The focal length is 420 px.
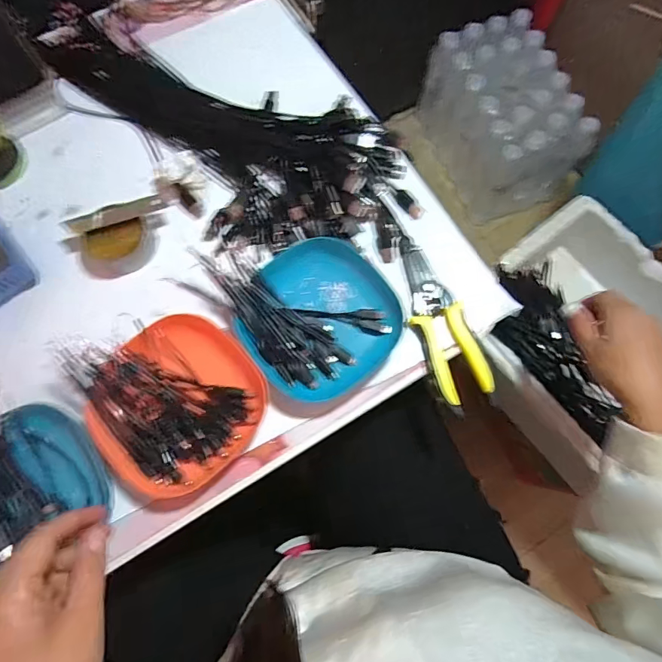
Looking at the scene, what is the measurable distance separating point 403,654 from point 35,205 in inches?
20.58

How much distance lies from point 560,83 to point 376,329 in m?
0.75

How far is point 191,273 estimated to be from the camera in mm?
433

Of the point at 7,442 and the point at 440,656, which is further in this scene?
the point at 7,442

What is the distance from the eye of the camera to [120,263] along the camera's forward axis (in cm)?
43.1

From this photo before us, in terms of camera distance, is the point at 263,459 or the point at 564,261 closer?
the point at 263,459

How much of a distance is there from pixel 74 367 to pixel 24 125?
0.31m

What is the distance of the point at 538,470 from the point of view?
764mm

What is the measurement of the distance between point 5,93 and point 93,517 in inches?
18.30

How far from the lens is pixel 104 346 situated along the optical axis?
1.239 feet

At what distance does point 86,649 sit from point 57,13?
0.63 meters

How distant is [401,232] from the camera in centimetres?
43.6

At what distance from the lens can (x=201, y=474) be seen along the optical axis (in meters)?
0.37

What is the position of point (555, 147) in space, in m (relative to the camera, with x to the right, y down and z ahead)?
(0.439, -0.358, 0.820)

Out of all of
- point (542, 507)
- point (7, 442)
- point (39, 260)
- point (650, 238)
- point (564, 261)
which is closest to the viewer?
point (7, 442)

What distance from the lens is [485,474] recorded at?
33.67 inches

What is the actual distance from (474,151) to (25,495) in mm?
915

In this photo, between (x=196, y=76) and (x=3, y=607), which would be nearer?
(x=3, y=607)

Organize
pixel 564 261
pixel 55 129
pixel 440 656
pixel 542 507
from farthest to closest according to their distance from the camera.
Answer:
1. pixel 542 507
2. pixel 564 261
3. pixel 55 129
4. pixel 440 656

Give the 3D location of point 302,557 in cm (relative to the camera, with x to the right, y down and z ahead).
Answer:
(-3.0, 23.5, 44.2)

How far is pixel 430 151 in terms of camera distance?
105.1cm

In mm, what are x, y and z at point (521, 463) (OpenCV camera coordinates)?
(360, 250, 795)

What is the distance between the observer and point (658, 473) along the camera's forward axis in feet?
1.08
